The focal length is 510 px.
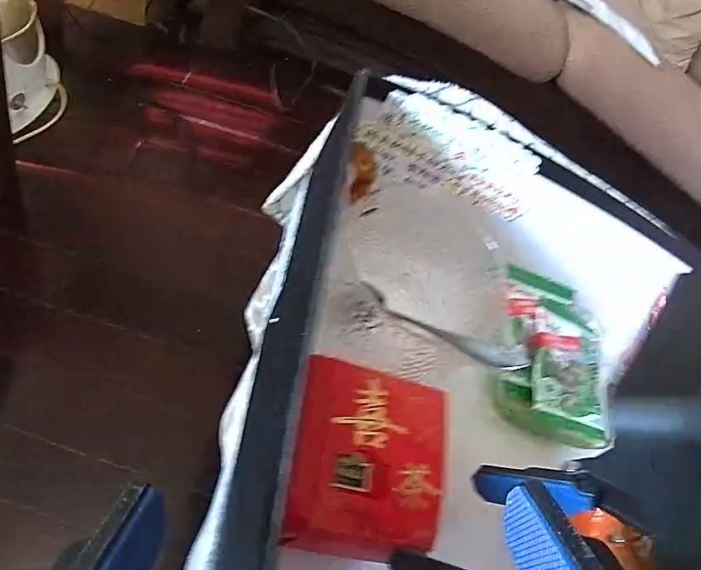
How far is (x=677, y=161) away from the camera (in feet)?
3.037

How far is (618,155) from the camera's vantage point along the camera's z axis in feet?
3.175

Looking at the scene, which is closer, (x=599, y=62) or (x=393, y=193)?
(x=393, y=193)

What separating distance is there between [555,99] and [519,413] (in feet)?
2.728

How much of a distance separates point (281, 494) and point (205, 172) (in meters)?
0.793

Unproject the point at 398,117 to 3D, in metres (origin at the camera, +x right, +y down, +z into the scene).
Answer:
(0.025, -0.087, 0.255)

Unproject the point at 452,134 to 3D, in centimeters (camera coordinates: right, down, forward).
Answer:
(5.4, -8.0, 26.0)

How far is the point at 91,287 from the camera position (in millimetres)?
663

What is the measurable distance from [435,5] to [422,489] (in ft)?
2.798

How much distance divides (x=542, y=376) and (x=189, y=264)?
572 millimetres

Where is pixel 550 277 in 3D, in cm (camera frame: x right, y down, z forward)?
(14.0, -0.8, 34.2)

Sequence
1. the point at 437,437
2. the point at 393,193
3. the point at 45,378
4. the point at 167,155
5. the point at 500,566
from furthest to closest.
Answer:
the point at 167,155 → the point at 45,378 → the point at 393,193 → the point at 500,566 → the point at 437,437

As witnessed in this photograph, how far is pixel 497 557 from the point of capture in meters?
0.250

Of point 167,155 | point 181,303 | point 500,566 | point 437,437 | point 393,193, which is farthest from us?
point 167,155

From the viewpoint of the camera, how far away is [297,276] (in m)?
0.178

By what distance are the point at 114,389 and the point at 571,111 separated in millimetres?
948

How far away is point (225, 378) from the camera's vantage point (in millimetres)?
670

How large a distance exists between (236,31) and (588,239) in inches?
35.86

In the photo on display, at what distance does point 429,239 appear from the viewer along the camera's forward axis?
325 millimetres

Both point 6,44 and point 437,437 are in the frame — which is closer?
point 437,437

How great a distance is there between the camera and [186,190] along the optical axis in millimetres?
808

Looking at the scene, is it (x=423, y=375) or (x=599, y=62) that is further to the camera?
(x=599, y=62)

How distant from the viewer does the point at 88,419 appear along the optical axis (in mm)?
571
